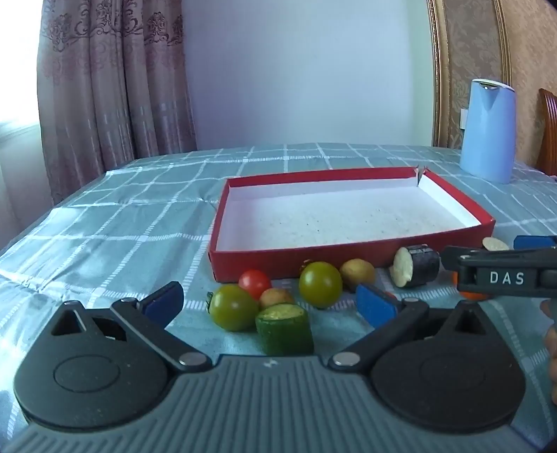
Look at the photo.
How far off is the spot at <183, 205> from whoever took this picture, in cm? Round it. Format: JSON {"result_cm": 38}
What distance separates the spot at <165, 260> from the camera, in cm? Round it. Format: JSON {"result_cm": 26}
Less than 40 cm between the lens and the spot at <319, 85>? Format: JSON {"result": false}
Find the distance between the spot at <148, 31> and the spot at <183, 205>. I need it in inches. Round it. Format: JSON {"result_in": 45}
